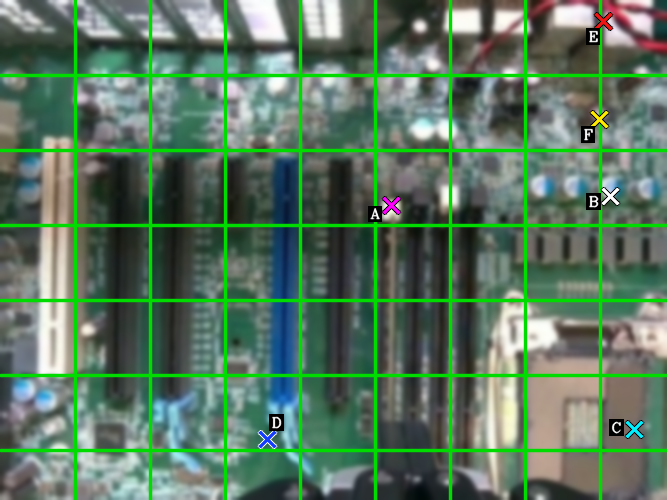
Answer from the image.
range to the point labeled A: 7.2 inches
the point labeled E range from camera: 6.7 inches
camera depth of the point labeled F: 7.4 inches
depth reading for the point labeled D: 8.0 inches
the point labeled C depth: 7.8 inches
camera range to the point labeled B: 7.5 inches
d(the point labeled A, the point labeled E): 3.8 inches
